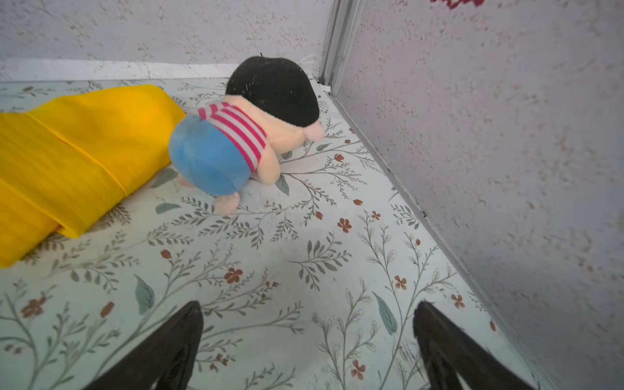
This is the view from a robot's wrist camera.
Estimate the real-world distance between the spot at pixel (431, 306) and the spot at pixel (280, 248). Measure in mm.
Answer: Around 156 mm.
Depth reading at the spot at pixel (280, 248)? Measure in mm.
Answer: 223 mm or so.
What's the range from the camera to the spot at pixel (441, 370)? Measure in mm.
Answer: 81 mm.
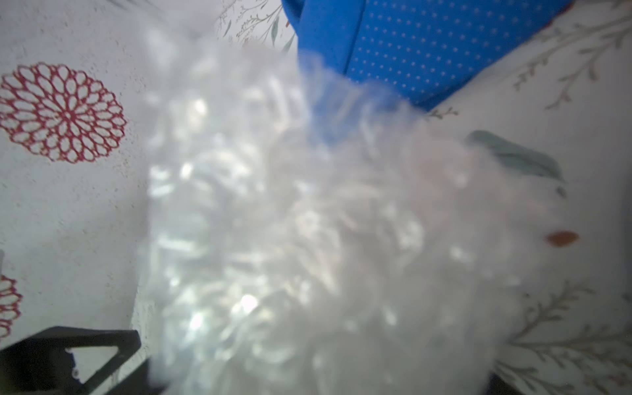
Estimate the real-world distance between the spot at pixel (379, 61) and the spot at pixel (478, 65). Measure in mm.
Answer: Around 40 mm.
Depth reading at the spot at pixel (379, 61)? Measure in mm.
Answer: 105 mm or so.
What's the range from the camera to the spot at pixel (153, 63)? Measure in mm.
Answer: 503 mm.
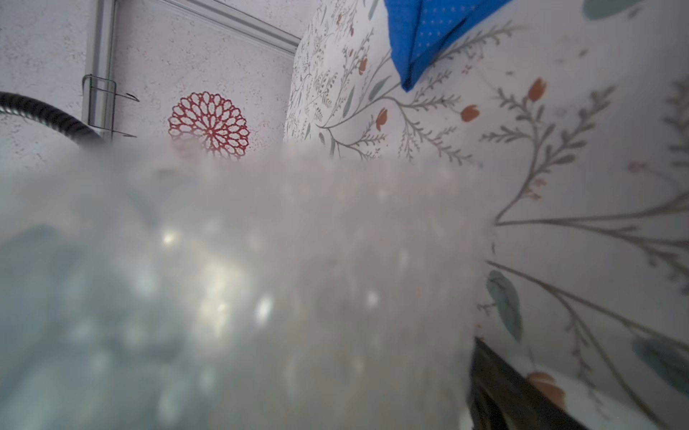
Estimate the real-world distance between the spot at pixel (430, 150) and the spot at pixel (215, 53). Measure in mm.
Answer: Around 625 mm.
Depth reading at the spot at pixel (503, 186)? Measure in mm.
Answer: 96 mm or so.
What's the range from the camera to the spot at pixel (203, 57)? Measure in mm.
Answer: 549 mm.
